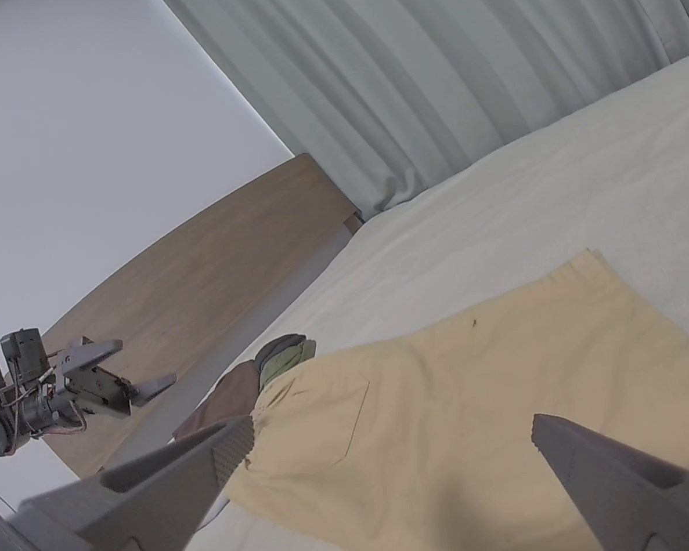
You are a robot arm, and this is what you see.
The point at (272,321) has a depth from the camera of 1118 mm.
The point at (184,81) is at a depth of 1232 mm.
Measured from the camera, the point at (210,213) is 1119 mm away.
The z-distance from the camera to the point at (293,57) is 1119 mm.
